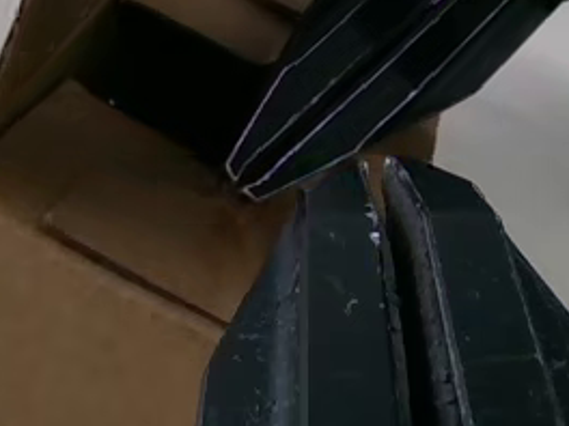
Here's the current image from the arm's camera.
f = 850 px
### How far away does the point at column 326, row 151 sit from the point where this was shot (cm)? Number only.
12.5

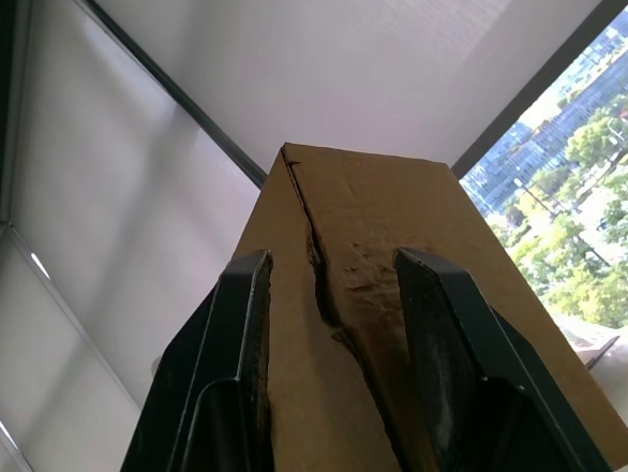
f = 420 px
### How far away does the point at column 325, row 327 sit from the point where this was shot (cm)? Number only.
10.1

